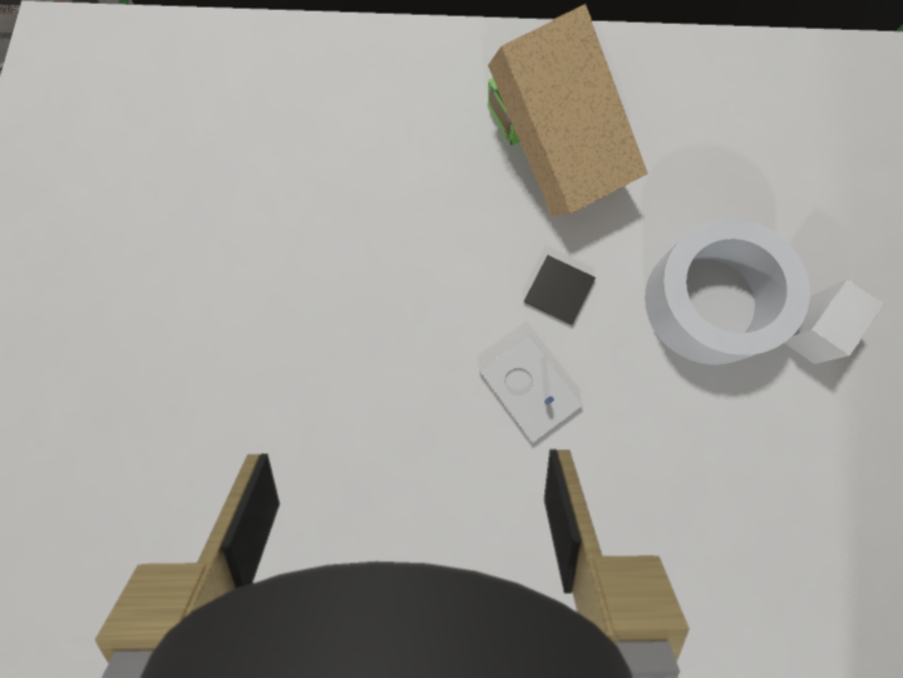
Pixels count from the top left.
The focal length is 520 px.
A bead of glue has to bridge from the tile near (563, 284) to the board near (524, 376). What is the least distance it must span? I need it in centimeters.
~2.6 cm
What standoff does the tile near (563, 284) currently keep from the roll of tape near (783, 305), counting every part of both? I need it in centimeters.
~4.4 cm
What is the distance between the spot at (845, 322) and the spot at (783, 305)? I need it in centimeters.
~4.8 cm
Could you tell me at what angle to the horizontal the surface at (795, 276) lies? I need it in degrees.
~0 deg
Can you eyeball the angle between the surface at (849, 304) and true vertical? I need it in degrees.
~90 deg
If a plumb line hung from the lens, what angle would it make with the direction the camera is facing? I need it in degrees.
~12 deg
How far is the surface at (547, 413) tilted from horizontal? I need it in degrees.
~0 deg
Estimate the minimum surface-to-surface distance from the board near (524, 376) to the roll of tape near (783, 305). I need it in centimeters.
~8.9 cm
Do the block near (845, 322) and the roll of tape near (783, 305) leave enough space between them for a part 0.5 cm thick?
Yes
